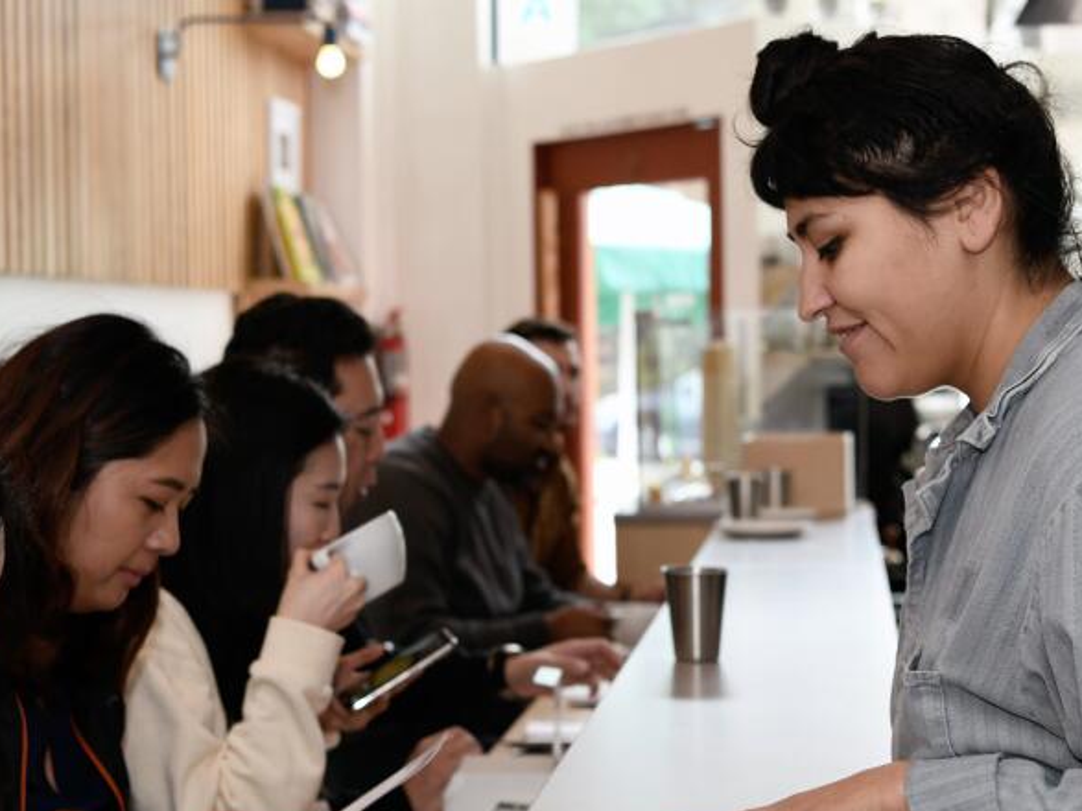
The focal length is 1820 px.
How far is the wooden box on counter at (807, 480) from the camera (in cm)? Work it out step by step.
Edge pixels: (740, 466), (855, 466)
Real size ≈ 31.1 cm
Size in pixels = 855 - 740 = 115 px
Depth = focal length · real size / size in pixels = 1820 · 31.1 / 115 = 492.2 cm
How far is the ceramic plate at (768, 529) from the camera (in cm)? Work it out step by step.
Edge pixels: (720, 529), (805, 529)
Real size ≈ 19.4 cm
Size in pixels = 805 - 720 = 85 px
Depth = focal length · real size / size in pixels = 1820 · 19.4 / 85 = 415.4 cm
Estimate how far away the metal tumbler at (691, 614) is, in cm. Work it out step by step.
Edge pixels: (694, 566), (694, 665)
Real size ≈ 12.1 cm
Size in pixels = 665 - 566 = 99 px
Depth = focal length · real size / size in pixels = 1820 · 12.1 / 99 = 222.4 cm
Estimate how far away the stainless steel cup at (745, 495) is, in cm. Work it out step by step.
Edge pixels: (744, 470), (744, 519)
Real size ≈ 12.1 cm
Size in pixels = 519 - 470 = 49 px
Depth = focal length · real size / size in pixels = 1820 · 12.1 / 49 = 449.4 cm
